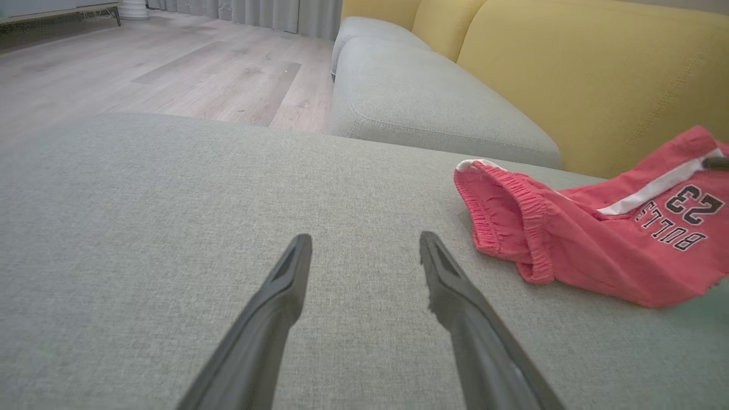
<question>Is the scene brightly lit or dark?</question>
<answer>Brightly lit</answer>
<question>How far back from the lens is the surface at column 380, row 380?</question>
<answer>15.5 centimeters</answer>
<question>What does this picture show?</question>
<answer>A gripper's two fingers reach over a grey cushioned surface with a red piece of clothing on the right, with a yellow and grey sofa and a wood-look floor behind.</answer>
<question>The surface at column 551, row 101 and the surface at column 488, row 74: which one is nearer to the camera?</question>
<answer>The surface at column 551, row 101</answer>
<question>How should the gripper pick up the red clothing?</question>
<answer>Pinch a fold of fabric and lift gently</answer>
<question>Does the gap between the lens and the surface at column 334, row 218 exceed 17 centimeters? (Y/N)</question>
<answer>Y</answer>
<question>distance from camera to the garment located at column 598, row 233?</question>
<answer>21.8 centimeters</answer>
